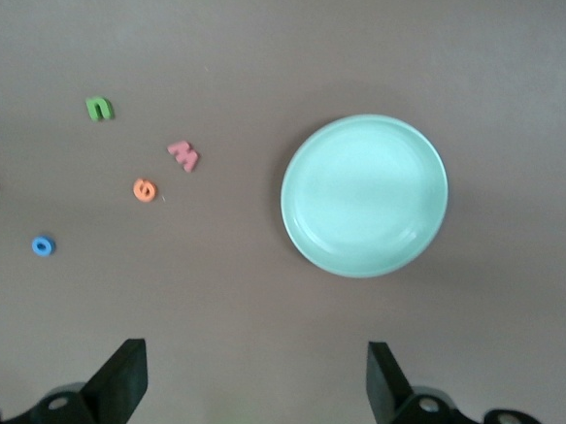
(1) Depth of the point at (298, 68) from the viewer? Tell me briefly.
Solution: Estimated at 423 millimeters.
(2) Estimate the true distance between the point at (279, 95) and the point at (351, 100). Tell me briefly.
Solution: It comes to 84 millimeters.
(3) What distance is the point at (420, 125) from the camera at? Tell me briefly.
Solution: Around 444 millimeters.
(4) What's the distance to the point at (351, 100) from the camera position? Tell me briefly.
Solution: Depth: 434 millimeters.
(5) From where this photo was taken, how far away is the point at (279, 95)? Tell me briefly.
Solution: 432 millimeters, roughly.
(6) Camera-to-point at (108, 245) range? Tell me briefly.
Solution: The point at (108, 245) sits about 491 millimeters away.
